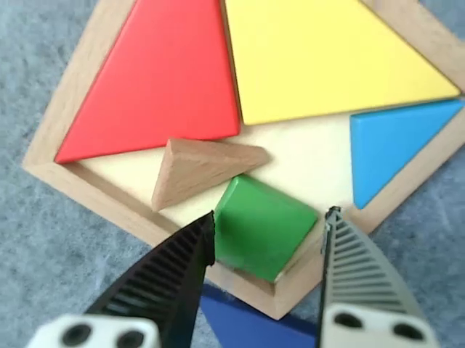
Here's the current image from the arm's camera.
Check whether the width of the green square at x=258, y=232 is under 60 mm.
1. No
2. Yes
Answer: 2
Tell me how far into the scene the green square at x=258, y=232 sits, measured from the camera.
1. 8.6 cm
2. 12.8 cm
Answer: 2
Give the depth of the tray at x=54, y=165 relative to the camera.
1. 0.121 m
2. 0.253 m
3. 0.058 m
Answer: 1
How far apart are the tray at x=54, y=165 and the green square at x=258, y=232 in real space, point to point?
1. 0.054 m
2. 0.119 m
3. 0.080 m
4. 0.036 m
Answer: 3
